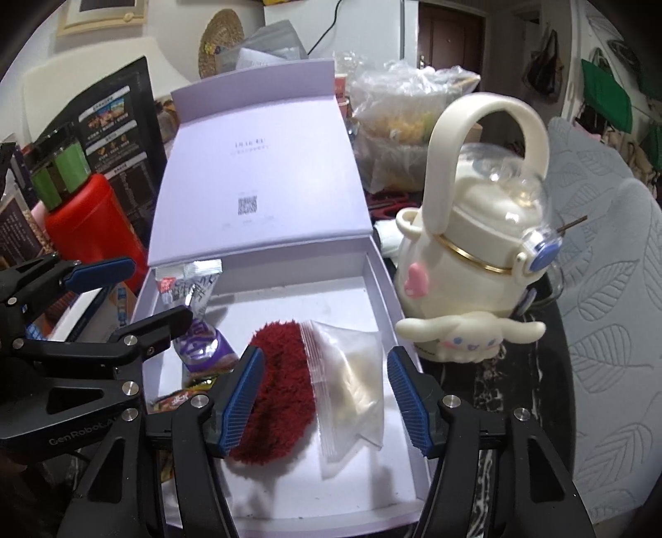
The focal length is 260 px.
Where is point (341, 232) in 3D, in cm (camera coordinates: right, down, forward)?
(1.4, -4.4, 22.1)

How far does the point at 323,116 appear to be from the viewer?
26.2 cm

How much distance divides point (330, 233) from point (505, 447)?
200mm

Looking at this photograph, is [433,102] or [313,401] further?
[433,102]

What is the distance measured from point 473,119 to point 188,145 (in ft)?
1.02

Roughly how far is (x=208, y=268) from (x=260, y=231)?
5.7 centimetres

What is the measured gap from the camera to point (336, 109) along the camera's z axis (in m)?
0.27

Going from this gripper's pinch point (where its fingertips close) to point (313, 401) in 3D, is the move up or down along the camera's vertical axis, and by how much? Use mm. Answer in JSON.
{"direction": "down", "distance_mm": 38}

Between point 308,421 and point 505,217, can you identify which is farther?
point 308,421

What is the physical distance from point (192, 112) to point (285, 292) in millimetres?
285

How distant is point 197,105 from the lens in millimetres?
252

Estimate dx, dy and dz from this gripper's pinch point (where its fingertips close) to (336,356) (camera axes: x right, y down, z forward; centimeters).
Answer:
(0.6, 1.0, 2.8)

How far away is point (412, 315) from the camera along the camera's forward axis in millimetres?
158

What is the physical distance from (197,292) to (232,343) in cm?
5.8

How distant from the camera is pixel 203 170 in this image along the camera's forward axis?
0.24 metres

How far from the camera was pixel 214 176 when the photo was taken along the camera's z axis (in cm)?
23.7

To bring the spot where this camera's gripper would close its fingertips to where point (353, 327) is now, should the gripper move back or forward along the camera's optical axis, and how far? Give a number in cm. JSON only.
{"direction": "forward", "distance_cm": 9.7}

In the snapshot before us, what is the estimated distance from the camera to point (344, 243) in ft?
0.74

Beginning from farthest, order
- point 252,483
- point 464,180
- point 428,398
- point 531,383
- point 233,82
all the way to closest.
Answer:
point 233,82 → point 531,383 → point 252,483 → point 464,180 → point 428,398

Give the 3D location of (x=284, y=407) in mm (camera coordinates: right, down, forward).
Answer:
(-25, 76, 142)

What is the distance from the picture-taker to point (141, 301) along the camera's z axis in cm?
19.0

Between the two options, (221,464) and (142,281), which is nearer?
(221,464)

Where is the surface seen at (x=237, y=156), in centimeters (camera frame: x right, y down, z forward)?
(-9.7, -13.8, 24.4)

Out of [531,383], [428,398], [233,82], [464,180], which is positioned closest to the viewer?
[428,398]

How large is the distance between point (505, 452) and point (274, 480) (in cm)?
16.0

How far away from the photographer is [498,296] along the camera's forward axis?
4.64 inches

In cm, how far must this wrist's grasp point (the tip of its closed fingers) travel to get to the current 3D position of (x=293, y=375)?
4.0
